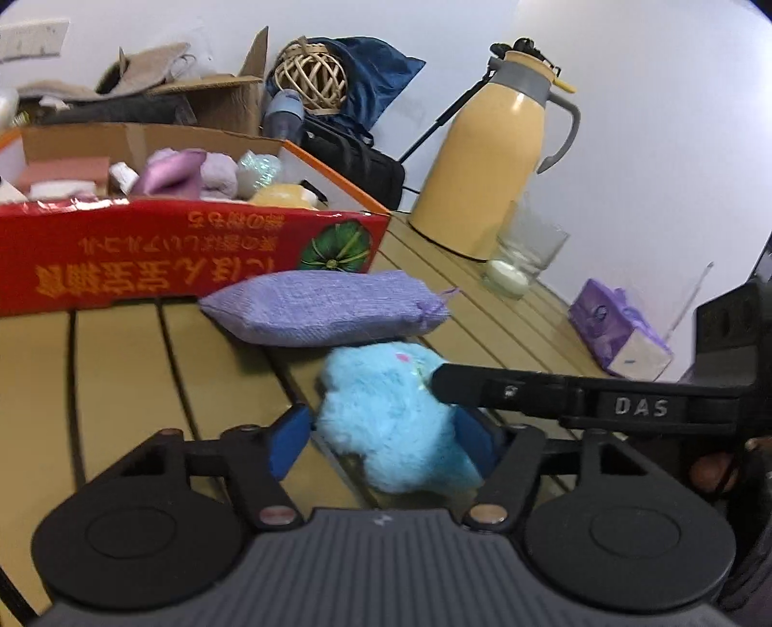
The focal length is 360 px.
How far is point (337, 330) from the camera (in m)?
0.176
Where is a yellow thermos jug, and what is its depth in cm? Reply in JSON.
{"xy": [492, 159], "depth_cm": 41.8}
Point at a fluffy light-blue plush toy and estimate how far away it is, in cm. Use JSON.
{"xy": [386, 415], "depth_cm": 14.9}
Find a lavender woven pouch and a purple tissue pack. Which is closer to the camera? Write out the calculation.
Lavender woven pouch: at (323, 309), depth ≈ 17.3 cm
Purple tissue pack: at (618, 333), depth ≈ 35.3 cm
Depths: 17.3 < 35.3
Closer to the camera: lavender woven pouch
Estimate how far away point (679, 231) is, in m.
1.244
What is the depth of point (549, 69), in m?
0.367
